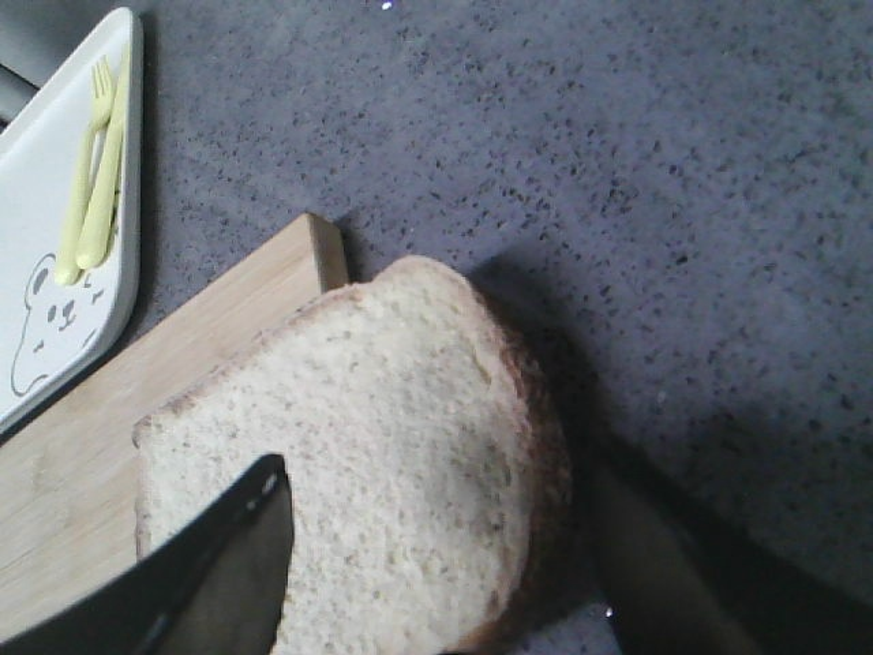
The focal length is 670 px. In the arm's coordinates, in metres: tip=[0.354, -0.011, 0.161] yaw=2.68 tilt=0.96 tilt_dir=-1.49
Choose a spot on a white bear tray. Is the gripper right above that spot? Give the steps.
White bear tray: at (56, 328)
Going straight down, the gripper lands at: (533, 513)
Error right in the image ≈ -0.300 m
Error up in the image ≈ 0.127 m
Image right, in the arm's axes = (cos(yaw), sin(yaw)) = (cos(2.68), sin(2.68)) = (-0.895, 0.445)
Image up, in the arm's axes = (-sin(yaw), cos(yaw)) = (-0.445, -0.895)
Move = error right × image right + error up × image up = -0.300 × (-0.895, 0.445) + 0.127 × (-0.445, -0.895) = (0.212, -0.247) m
Goal = tip + move = (0.354, -0.011) + (0.212, -0.247) = (0.566, -0.258) m
Distance to move = √(0.212² + (-0.247)²) = 0.326 m
Lined up (within 0.02 m)? 0.326 ≥ 0.02, so no
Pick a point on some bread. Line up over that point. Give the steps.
Bread: at (404, 408)
Going straight down, the gripper lands at: (533, 513)
Error right in the image ≈ -0.033 m
Error up in the image ≈ 0.027 m
Image right, in the arm's axes = (cos(yaw), sin(yaw)) = (cos(2.68), sin(2.68)) = (-0.895, 0.445)
Image up, in the arm's axes = (-sin(yaw), cos(yaw)) = (-0.445, -0.895)
Move = error right × image right + error up × image up = -0.033 × (-0.895, 0.445) + 0.027 × (-0.445, -0.895) = (0.018, -0.039) m
Goal = tip + move = (0.354, -0.011) + (0.018, -0.039) = (0.372, -0.050) m
Distance to move = √(0.018² + (-0.039)²) = 0.043 m
Lined up before the move (within 0.02 m)? 0.043 ≥ 0.02, so no
